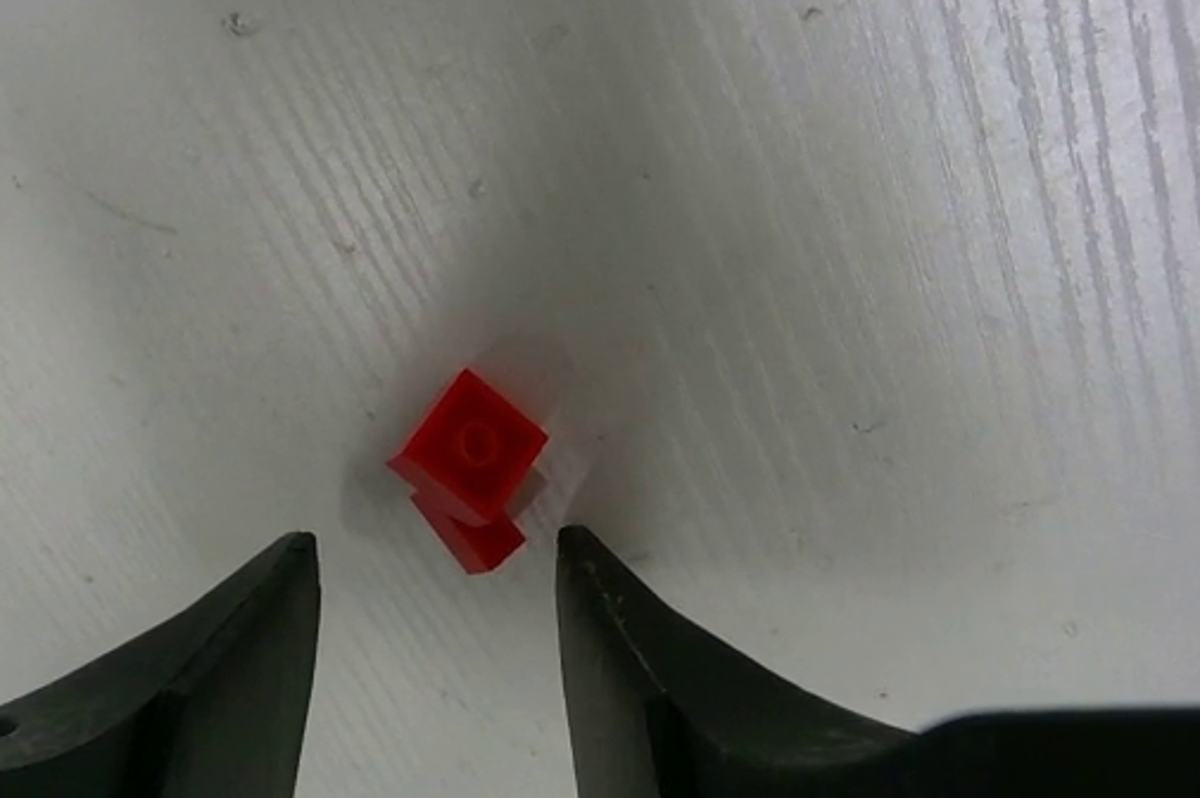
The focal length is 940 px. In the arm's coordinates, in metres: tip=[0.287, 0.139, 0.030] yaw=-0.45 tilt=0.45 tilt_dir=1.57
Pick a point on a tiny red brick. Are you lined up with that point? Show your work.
Tiny red brick: pixel (469, 459)
Going straight down, the gripper lands at: (442, 539)
Offset right in the image ≈ 0.006 m
Offset up in the image ≈ 0.017 m
Image right, in the arm's axes = (cos(yaw), sin(yaw)) = (cos(-0.45), sin(-0.45)) = (0.900, -0.435)
Image up, in the arm's axes = (-sin(yaw), cos(yaw)) = (0.435, 0.900)
Move = offset right * image right + offset up * image up = 0.006 * (0.900, -0.435) + 0.017 * (0.435, 0.900) = (0.013, 0.013) m
Goal = tip + move = (0.287, 0.139) + (0.013, 0.013) = (0.300, 0.152) m
Length of the move = sqrt(0.013^2 + 0.013^2) = 0.018 m
Lined up (within 0.02 m)? 0.018 < 0.02, so yes
